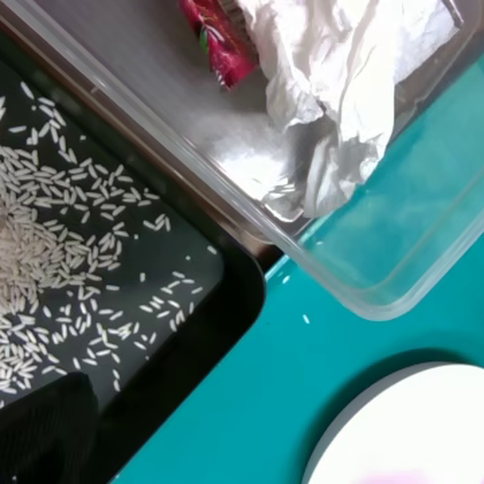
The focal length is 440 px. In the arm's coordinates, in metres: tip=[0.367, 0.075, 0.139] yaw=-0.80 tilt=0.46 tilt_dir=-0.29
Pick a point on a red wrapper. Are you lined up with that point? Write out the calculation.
Red wrapper: pixel (231, 62)
Spot straight below the gripper: (189, 245)
Error right in the picture ≈ 0.009 m
Error up in the picture ≈ 0.081 m
Picture right, in the arm's axes = (cos(yaw), sin(yaw)) = (cos(-0.80), sin(-0.80)) = (0.697, -0.717)
Picture up, in the arm's axes = (-sin(yaw), cos(yaw)) = (0.717, 0.697)
Move = error right * picture right + error up * picture up = 0.009 * (0.697, -0.717) + 0.081 * (0.717, 0.697) = (0.064, 0.050) m
Goal = tip + move = (0.367, 0.075) + (0.064, 0.050) = (0.431, 0.125) m
Distance to move = sqrt(0.064^2 + 0.050^2) = 0.081 m
Lined up (within 0.02 m)? 0.081 >= 0.02, so no
